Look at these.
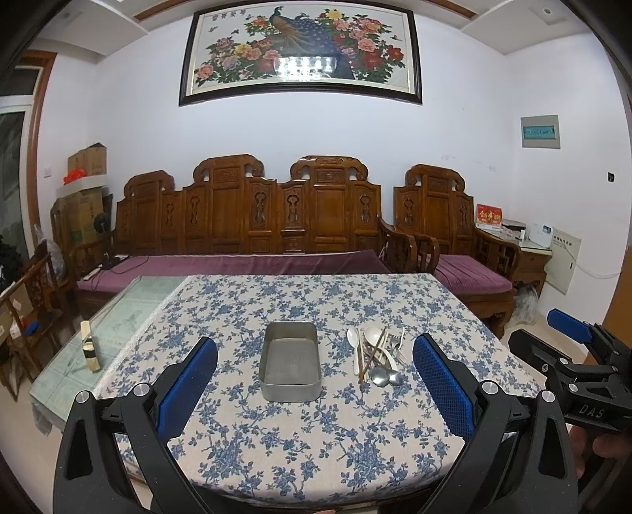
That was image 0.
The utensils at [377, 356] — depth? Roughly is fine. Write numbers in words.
fifty-five centimetres
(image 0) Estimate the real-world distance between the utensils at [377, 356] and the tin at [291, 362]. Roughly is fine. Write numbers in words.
twenty-one centimetres
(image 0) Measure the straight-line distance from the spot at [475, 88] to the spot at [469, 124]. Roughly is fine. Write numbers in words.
forty-one centimetres
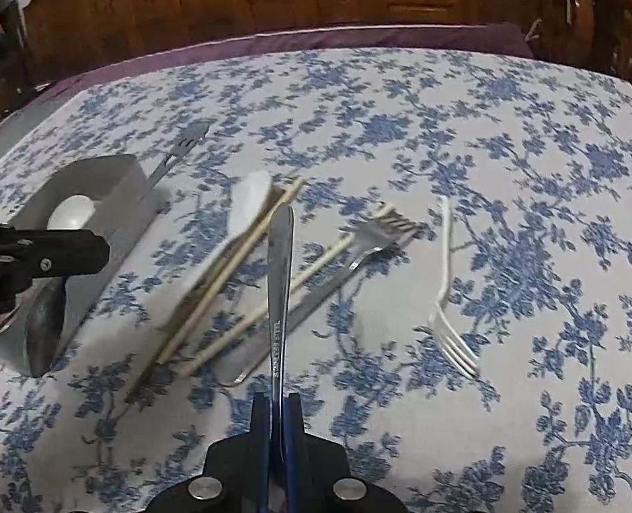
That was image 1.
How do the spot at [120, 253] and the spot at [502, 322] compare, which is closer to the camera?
the spot at [502, 322]
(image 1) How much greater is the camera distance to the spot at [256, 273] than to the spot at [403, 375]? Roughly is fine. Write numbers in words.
seven centimetres
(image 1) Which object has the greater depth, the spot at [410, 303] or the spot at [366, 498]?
the spot at [410, 303]
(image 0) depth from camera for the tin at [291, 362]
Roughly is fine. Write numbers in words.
fifty-three centimetres
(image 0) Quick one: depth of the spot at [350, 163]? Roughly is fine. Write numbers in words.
one hundred fifty-two centimetres
